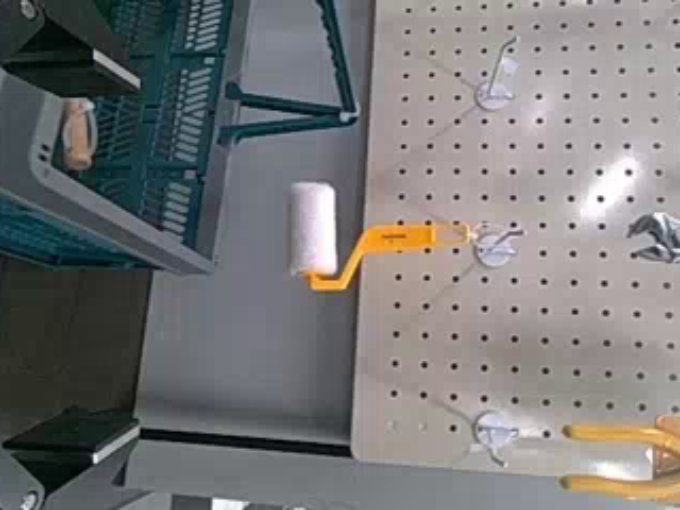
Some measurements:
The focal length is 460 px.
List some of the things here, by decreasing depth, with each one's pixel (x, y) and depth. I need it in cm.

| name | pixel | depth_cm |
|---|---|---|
| metal pegboard hook | [494, 94] | 49.9 |
| metal pegboard hook | [494, 247] | 46.4 |
| metal pegboard hook | [494, 432] | 43.1 |
| paint roller | [313, 205] | 38.5 |

